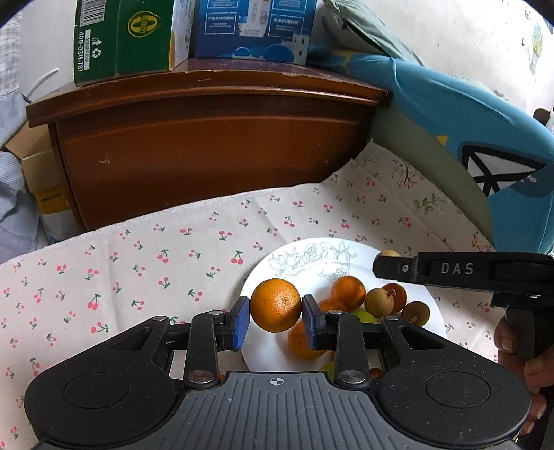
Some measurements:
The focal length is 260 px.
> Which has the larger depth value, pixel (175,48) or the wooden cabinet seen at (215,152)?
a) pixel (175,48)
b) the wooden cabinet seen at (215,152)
b)
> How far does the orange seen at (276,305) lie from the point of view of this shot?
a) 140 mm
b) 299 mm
a)
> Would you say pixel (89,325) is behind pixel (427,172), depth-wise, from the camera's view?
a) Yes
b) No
b)
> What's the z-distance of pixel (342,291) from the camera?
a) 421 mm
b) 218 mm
b)
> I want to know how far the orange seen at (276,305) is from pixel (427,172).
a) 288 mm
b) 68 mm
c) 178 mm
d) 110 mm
a)
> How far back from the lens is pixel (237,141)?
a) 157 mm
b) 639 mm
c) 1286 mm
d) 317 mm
d)
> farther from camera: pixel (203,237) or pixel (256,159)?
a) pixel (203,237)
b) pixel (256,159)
b)
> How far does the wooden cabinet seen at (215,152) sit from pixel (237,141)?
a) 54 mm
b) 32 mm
b)
